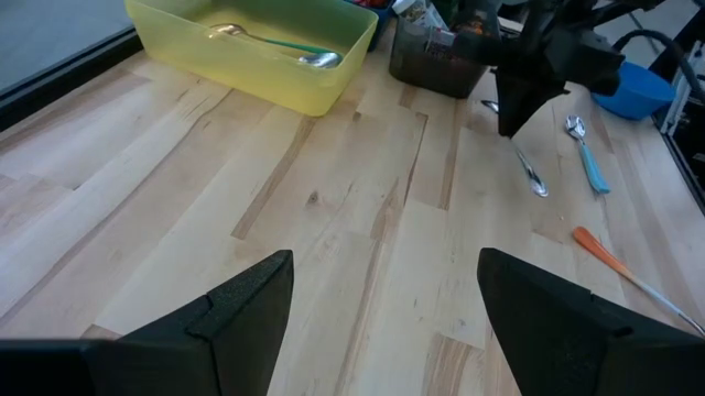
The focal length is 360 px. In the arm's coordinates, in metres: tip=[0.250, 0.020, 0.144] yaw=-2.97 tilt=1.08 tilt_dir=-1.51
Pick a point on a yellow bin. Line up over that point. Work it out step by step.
Yellow bin: at (258, 66)
Spot straight below the gripper: (324, 392)
Offset right in the image ~ -0.093 m
Offset up in the image ~ 0.304 m
Image right, in the arm's axes = (cos(yaw), sin(yaw)) = (cos(-2.97), sin(-2.97)) = (-0.985, -0.171)
Image up, in the arm's axes = (-sin(yaw), cos(yaw)) = (0.171, -0.985)
Move = offset right * image right + offset up * image up = -0.093 * (-0.985, -0.171) + 0.304 * (0.171, -0.985) = (0.144, -0.284) m
New position = tip + move = (0.250, 0.020) + (0.144, -0.284) = (0.394, -0.264) m
Length of the move = sqrt(0.144**2 + (-0.284)**2) = 0.318 m
Lined up to begin with (within 0.02 m)? 0.318 >= 0.02, so no
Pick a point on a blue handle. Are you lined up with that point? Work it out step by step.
Blue handle: at (598, 183)
Spot straight below the gripper: (324, 392)
Offset right in the image ~ 0.315 m
Offset up in the image ~ 0.236 m
Image right, in the arm's axes = (cos(yaw), sin(yaw)) = (cos(-2.97), sin(-2.97)) = (-0.985, -0.171)
Image up, in the arm's axes = (-sin(yaw), cos(yaw)) = (0.171, -0.985)
Move = offset right * image right + offset up * image up = 0.315 * (-0.985, -0.171) + 0.236 * (0.171, -0.985) = (-0.270, -0.286) m
New position = tip + move = (0.250, 0.020) + (-0.270, -0.286) = (-0.020, -0.266) m
Length of the move = sqrt((-0.270)**2 + (-0.286)**2) = 0.393 m
Lined up (within 0.02 m)? 0.393 >= 0.02, so no
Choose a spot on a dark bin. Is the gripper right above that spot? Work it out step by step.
Dark bin: at (424, 66)
Spot straight below the gripper: (324, 392)
Offset right in the image ~ 0.110 m
Offset up in the image ~ 0.395 m
Image right, in the arm's axes = (cos(yaw), sin(yaw)) = (cos(-2.97), sin(-2.97)) = (-0.985, -0.171)
Image up, in the arm's axes = (-sin(yaw), cos(yaw)) = (0.171, -0.985)
Move = offset right * image right + offset up * image up = 0.110 * (-0.985, -0.171) + 0.395 * (0.171, -0.985) = (-0.041, -0.408) m
New position = tip + move = (0.250, 0.020) + (-0.041, -0.408) = (0.209, -0.388) m
Length of the move = sqrt((-0.041)**2 + (-0.408)**2) = 0.410 m
Lined up (within 0.02 m)? 0.410 >= 0.02, so no
